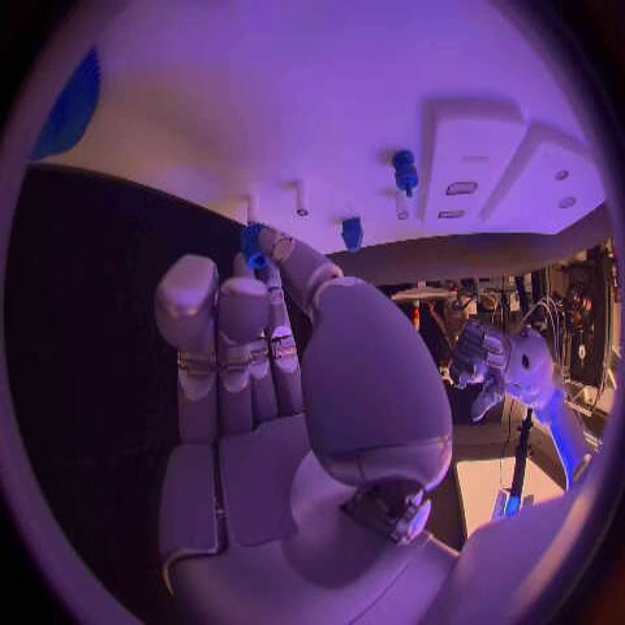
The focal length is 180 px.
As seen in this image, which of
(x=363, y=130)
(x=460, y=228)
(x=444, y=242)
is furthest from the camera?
(x=444, y=242)

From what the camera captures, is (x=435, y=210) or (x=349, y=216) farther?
(x=349, y=216)

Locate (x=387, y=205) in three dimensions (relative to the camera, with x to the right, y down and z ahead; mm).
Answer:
(68, -74, 131)

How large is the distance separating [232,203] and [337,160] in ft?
0.276

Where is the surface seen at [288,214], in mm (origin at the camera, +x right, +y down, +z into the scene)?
(-18, -71, 148)

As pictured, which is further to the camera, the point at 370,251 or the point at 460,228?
the point at 370,251

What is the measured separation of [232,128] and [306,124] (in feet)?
0.117

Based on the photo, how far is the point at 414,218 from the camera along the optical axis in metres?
0.145

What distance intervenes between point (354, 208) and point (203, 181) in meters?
0.121

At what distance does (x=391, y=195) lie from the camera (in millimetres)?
118

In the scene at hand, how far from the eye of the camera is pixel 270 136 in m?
0.070

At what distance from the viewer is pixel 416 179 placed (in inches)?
3.13

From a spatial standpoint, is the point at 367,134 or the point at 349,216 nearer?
the point at 367,134

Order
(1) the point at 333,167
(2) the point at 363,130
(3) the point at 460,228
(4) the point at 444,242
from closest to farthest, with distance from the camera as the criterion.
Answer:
(2) the point at 363,130, (1) the point at 333,167, (3) the point at 460,228, (4) the point at 444,242

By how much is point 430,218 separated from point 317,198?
0.103m

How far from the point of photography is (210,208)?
0.121m

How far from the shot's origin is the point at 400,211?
11.3cm

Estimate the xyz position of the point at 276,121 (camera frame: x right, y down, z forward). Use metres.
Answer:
(-0.015, -0.071, 0.062)

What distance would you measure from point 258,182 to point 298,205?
31 millimetres

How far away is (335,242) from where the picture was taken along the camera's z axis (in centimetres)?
21.8

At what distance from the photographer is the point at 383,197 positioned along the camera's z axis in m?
0.121

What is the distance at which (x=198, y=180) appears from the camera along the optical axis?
88 millimetres

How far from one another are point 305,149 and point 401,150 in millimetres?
55
